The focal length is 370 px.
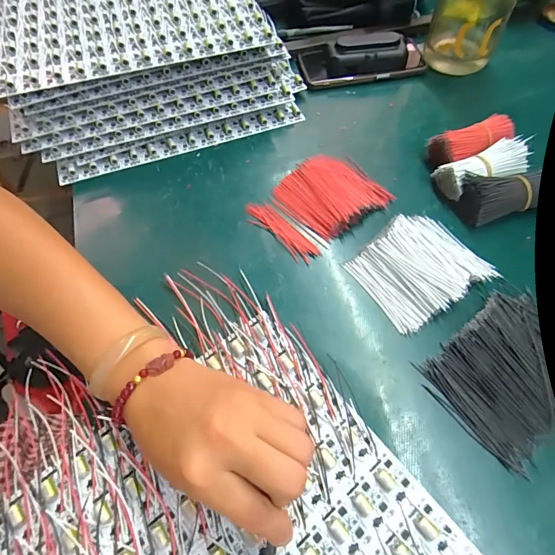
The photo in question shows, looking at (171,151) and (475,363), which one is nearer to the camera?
(475,363)

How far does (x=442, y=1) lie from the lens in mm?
486

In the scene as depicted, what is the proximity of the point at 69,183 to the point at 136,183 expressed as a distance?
72 millimetres

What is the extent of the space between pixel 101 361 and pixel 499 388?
0.945ft

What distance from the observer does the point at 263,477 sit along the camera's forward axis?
0.627 ft

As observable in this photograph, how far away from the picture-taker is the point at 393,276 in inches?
13.00

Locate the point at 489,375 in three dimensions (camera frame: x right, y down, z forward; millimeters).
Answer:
(164, 76, 285)

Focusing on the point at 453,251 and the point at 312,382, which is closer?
the point at 312,382

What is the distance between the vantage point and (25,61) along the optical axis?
38.8 cm

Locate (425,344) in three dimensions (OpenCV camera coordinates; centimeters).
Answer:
(12.4, 5.6, 30.7)

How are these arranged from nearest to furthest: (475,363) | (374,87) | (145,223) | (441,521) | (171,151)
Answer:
(441,521), (475,363), (145,223), (171,151), (374,87)

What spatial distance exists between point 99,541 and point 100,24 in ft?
1.68

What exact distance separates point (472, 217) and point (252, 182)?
229 mm

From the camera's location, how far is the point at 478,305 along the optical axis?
1.067 feet

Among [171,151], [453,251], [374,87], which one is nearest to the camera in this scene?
[453,251]

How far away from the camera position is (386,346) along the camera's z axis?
12.07 inches

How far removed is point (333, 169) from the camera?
391mm

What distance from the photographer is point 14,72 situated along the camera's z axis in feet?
1.25

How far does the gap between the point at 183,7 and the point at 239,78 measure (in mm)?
117

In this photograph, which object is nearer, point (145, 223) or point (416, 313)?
point (416, 313)

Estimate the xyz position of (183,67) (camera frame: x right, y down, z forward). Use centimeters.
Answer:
(-10.4, -23.3, 41.0)

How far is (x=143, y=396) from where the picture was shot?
22.8cm

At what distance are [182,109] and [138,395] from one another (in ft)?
1.09
